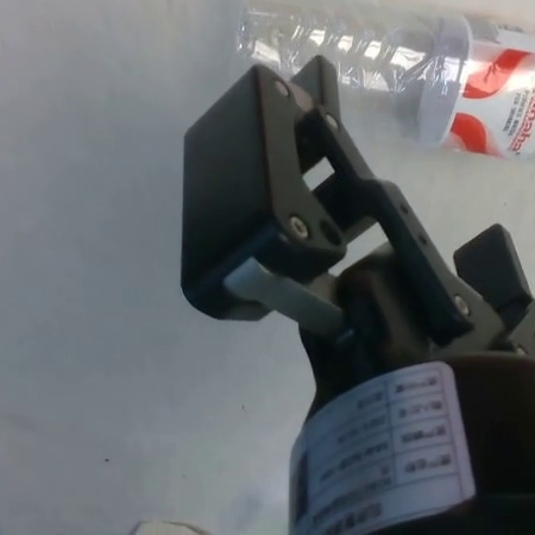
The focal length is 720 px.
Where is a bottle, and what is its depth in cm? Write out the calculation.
Position in the image: (451, 80)
Opposite edges: (442, 147), (467, 15)
Size in the image = √((467 − 442)² + (147 − 15)²) = 134 px
Real size ≈ 6.4 cm
Distance from the camera = focal length × real size / size in the image = 720 × 6.4 / 134 = 34.4 cm
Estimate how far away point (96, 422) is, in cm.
57.2
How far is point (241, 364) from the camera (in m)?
0.537
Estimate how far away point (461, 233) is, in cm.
46.7
